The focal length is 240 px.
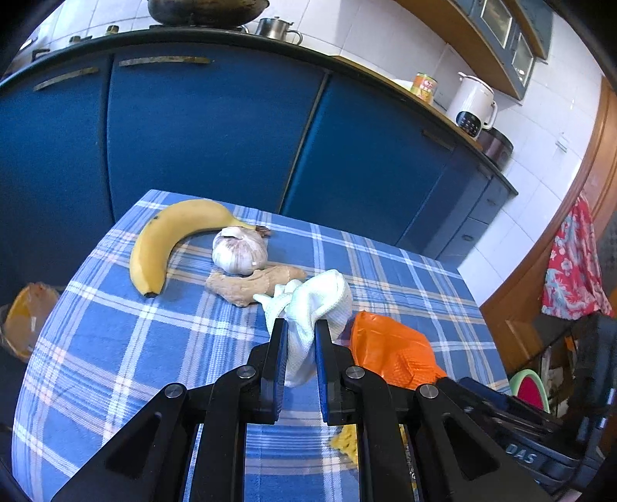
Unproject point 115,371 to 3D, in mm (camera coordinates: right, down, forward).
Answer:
(-136, 78, 118)

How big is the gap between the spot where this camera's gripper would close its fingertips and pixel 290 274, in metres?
0.091

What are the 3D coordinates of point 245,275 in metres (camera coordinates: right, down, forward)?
(-0.054, 0.011, 0.215)

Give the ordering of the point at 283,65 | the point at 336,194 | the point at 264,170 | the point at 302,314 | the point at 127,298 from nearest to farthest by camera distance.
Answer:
the point at 302,314
the point at 127,298
the point at 283,65
the point at 264,170
the point at 336,194

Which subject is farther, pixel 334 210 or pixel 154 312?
pixel 334 210

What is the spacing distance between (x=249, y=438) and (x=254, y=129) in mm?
436

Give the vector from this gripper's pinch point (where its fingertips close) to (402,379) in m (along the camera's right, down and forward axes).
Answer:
(0.078, 0.055, 0.028)

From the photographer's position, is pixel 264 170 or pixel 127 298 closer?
pixel 127 298

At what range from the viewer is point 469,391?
119mm

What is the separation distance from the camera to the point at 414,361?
0.162 m

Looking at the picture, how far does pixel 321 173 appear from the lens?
0.490 meters

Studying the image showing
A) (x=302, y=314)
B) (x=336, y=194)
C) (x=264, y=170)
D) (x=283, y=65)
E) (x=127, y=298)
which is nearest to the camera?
(x=302, y=314)

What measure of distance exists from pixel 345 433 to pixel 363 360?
5.9 cm

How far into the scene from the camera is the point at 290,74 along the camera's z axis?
12.28 inches

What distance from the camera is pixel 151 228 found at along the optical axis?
18.5cm

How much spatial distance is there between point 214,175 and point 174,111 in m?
0.151

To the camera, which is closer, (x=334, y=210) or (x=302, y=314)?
(x=302, y=314)

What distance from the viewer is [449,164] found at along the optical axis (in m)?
0.593

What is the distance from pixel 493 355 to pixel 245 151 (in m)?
0.540

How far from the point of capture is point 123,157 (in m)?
0.301

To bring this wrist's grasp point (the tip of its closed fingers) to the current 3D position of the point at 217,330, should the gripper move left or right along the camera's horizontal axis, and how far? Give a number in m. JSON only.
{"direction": "left", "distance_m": 0.068}

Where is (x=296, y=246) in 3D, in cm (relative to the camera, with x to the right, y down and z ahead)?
(-0.8, -2.1, 28.2)

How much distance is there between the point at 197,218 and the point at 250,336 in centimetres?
13.4

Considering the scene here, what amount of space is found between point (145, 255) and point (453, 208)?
0.967 m

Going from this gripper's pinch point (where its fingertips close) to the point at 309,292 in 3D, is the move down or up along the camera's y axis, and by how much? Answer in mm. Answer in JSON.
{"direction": "up", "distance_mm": 21}

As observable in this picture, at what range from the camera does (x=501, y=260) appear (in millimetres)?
1007

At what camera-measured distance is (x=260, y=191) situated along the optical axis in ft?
1.559
